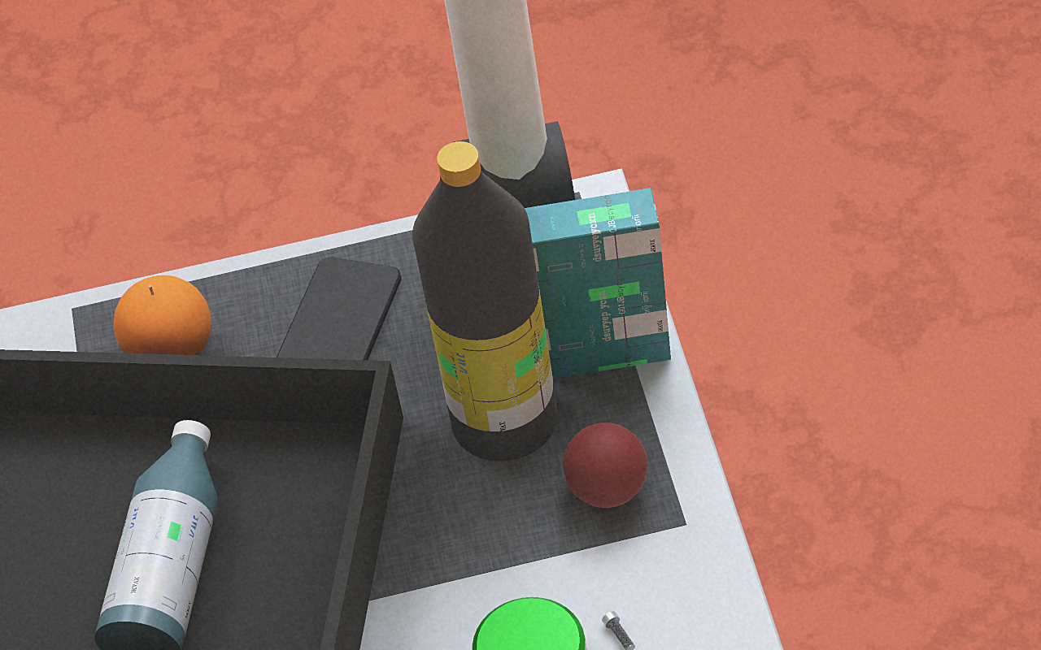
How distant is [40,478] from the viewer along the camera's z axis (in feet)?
6.46

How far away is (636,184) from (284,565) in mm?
1294

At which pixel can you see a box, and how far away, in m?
(601, 282), 1.900 m

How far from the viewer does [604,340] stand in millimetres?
1955

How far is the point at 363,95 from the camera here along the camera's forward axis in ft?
10.63

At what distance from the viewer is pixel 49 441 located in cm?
199.4

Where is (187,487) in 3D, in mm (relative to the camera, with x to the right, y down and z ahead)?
(-260, 127, 1871)

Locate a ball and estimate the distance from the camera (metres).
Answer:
[605,465], 1.848 metres

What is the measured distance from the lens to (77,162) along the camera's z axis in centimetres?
321.4

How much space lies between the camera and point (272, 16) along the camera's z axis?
3.36 metres

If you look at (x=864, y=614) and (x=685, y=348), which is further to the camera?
(x=685, y=348)

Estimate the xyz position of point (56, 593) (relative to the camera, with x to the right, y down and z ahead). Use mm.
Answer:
(-367, 213, 1895)

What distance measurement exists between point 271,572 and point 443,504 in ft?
0.48

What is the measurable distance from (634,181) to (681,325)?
25.1 centimetres

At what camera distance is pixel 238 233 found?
3.10 m

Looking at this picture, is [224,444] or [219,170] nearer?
[224,444]

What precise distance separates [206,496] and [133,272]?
1.24 m

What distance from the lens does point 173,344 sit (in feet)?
6.51

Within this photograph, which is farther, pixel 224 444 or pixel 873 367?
pixel 873 367
